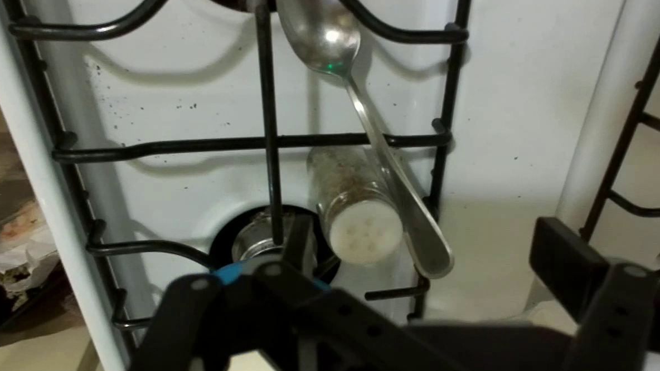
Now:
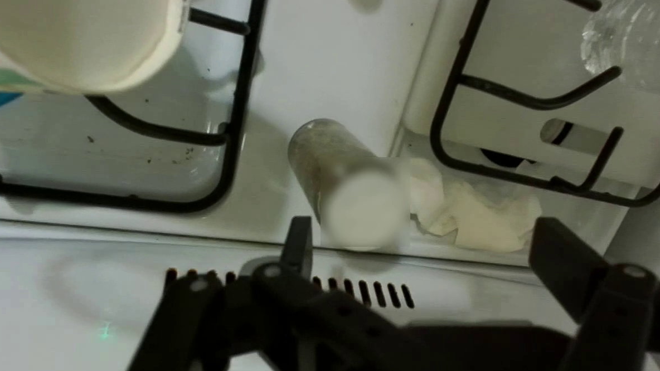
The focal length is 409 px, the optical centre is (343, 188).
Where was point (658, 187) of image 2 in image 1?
out of view
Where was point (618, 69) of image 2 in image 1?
out of view
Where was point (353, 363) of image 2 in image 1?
on the gripper
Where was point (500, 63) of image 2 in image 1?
[611, 234]
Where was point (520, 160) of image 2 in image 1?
hidden
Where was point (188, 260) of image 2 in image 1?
out of view
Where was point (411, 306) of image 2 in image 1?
out of view
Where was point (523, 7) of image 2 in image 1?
[627, 199]
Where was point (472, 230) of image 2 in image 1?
hidden
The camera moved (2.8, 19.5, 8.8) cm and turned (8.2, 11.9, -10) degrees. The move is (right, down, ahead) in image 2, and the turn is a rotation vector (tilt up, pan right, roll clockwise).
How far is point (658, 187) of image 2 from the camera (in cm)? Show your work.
Match in image 1: out of view, so can't triangulate
Estimated depth: about 35.2 cm
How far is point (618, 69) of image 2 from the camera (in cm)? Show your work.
Match in image 1: out of view, so can't triangulate
Estimated depth: about 24.9 cm
